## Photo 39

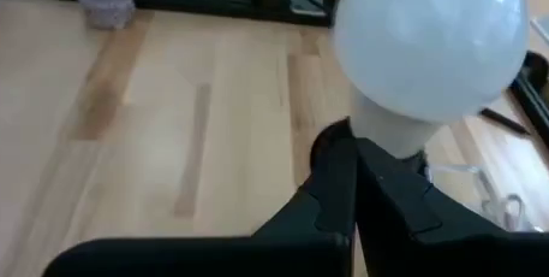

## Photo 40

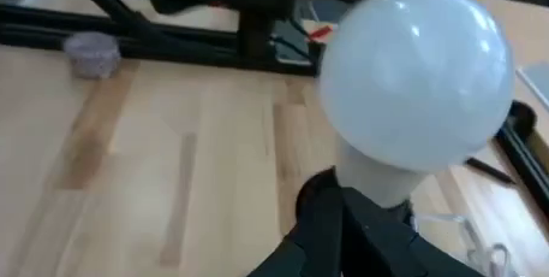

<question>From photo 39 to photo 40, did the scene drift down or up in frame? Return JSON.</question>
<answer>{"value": "down"}</answer>
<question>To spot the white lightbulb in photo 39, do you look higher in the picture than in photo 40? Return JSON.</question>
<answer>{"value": "yes"}</answer>
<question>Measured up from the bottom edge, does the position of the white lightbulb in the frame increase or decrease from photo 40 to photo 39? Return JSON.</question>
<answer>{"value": "increase"}</answer>
